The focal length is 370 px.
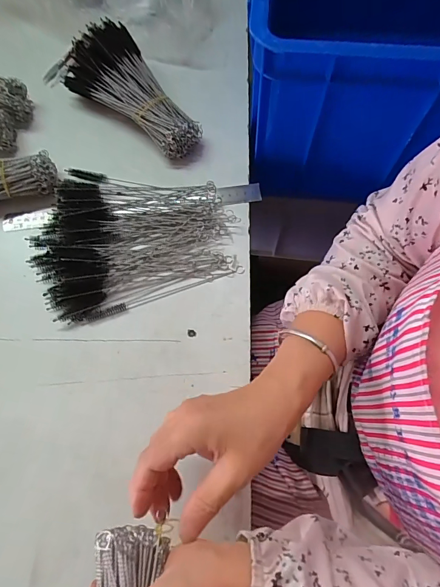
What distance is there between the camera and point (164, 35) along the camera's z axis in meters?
0.519

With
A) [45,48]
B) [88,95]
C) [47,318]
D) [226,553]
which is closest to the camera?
[226,553]

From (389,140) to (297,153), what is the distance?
0.111 metres

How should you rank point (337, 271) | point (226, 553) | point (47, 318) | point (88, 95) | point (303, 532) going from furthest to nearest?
point (88, 95) → point (47, 318) → point (337, 271) → point (303, 532) → point (226, 553)

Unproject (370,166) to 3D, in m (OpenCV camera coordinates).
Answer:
(0.201, -0.170, 0.485)

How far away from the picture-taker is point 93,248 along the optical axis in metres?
0.424

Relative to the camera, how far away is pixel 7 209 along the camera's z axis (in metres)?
0.460

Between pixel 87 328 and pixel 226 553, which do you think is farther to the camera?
pixel 87 328

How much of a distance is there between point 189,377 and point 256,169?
306 millimetres

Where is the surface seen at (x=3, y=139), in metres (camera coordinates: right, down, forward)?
(-0.285, -0.203, 0.477)

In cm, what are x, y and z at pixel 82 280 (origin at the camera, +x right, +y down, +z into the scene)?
(-15.6, -1.5, 41.6)

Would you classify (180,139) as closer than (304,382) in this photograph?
No

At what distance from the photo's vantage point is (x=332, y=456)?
351 millimetres

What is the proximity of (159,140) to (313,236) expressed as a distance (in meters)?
0.346

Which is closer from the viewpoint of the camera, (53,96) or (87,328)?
(87,328)

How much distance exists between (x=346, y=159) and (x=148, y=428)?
40.9cm

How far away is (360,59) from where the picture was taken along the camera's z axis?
1.074 ft

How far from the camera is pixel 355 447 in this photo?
0.348 metres

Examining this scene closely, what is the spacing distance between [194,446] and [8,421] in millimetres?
254

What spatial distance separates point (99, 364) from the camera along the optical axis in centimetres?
40.7

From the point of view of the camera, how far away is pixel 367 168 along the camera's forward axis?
1.603ft

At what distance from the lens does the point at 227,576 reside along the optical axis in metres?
0.216

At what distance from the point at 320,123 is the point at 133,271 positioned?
0.905ft
